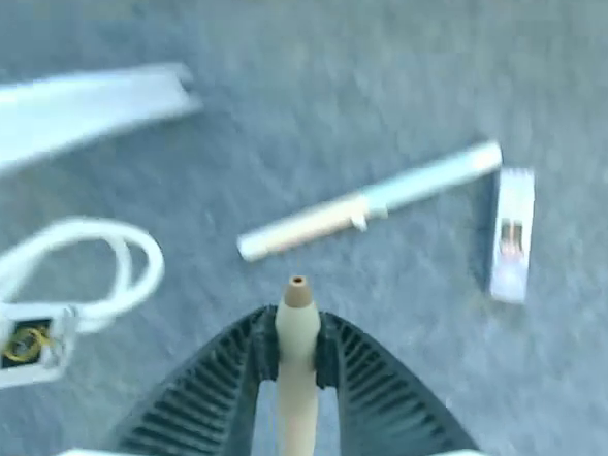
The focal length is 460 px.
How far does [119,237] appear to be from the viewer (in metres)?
0.274

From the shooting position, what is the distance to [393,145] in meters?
0.247

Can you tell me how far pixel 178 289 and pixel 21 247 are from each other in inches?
3.98

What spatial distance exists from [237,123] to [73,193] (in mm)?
107

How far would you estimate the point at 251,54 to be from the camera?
0.265 metres

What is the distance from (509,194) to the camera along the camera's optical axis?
220 millimetres

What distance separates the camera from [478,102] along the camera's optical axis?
0.787ft

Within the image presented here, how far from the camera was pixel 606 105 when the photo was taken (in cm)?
22.8

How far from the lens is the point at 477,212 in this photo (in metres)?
0.236

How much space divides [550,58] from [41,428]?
0.346 metres

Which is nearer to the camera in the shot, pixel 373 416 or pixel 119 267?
pixel 373 416

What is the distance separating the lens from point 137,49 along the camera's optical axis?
0.279m

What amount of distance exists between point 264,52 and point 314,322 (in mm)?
194

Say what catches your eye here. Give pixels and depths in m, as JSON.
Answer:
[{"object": "small white block", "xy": [510, 233], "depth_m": 0.218}]

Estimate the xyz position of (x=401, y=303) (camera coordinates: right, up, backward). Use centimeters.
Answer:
(5.1, -4.0, -24.0)

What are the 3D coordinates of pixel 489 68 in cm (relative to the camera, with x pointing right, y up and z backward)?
(9.7, 8.3, -24.0)

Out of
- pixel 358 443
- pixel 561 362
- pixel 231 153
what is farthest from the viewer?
pixel 231 153

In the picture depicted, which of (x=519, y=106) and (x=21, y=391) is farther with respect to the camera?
(x=21, y=391)
